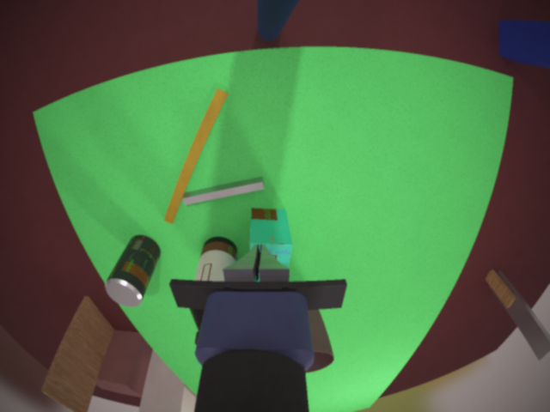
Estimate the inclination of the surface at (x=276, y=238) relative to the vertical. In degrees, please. approximately 0 degrees
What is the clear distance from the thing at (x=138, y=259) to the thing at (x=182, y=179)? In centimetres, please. approximately 5.2 centimetres
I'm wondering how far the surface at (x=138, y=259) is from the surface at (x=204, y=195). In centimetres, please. approximately 15.7 centimetres
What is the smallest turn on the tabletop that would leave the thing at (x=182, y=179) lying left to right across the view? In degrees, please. approximately 61 degrees
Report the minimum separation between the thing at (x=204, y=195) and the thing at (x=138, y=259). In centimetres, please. approximately 11.3 centimetres
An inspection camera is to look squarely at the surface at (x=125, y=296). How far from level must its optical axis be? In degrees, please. approximately 90 degrees
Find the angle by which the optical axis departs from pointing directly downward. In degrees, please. approximately 30 degrees
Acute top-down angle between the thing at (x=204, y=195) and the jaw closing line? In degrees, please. approximately 10 degrees
